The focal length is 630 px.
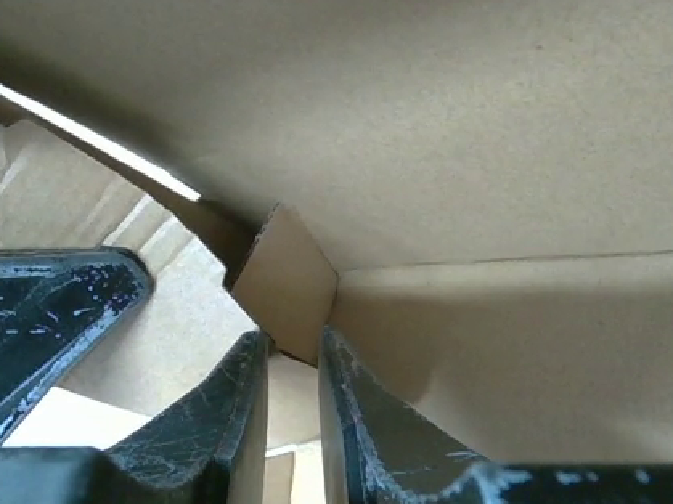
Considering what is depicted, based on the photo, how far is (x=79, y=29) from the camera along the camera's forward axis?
0.377 ft

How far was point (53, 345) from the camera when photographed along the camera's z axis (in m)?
0.136

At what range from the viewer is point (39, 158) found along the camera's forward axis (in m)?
0.135

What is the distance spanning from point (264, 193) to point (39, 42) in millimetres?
61

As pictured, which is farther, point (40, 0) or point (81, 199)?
point (81, 199)

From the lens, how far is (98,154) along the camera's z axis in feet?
0.467

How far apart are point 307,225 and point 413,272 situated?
3.3 centimetres

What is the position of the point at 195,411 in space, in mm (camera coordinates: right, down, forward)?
(-21, 24, 94)

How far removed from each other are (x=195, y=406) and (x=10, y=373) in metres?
0.061

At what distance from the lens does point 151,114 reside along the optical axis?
136 mm

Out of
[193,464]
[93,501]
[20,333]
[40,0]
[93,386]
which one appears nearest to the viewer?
[93,501]

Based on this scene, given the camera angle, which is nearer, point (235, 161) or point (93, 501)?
point (93, 501)

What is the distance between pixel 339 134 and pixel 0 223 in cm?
7.7

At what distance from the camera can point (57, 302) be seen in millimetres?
134

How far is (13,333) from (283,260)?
68 millimetres

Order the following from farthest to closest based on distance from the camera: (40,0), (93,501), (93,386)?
(93,386), (40,0), (93,501)

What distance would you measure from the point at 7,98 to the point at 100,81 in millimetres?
24

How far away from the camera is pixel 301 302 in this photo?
0.581ft

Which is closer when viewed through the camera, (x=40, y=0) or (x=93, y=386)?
(x=40, y=0)

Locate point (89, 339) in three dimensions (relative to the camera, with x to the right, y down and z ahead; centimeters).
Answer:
(-5.6, 2.0, 14.0)

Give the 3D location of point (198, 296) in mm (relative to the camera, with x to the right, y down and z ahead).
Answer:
(-33, 11, 151)

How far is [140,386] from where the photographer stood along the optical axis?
156 mm

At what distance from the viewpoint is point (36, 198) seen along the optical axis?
13.7 centimetres
